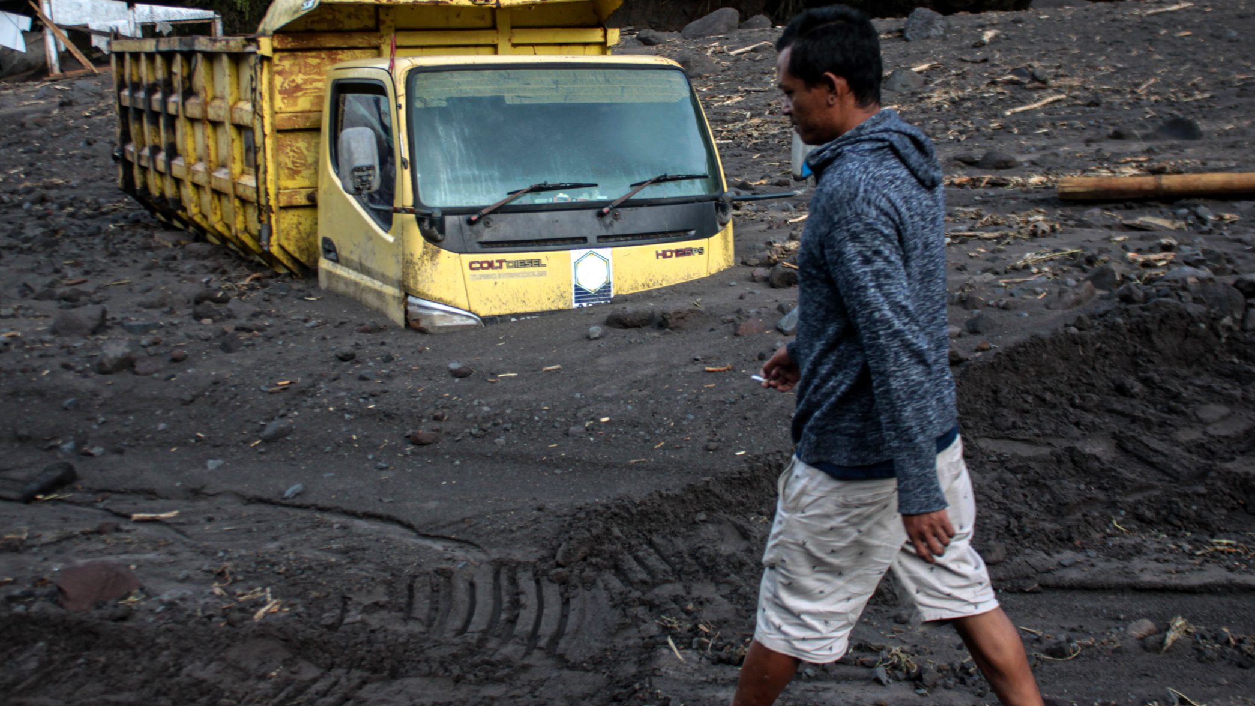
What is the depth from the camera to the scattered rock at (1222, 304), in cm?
557.4
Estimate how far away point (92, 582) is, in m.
3.648
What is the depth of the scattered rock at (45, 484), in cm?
469.5
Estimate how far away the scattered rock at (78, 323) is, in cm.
671.9
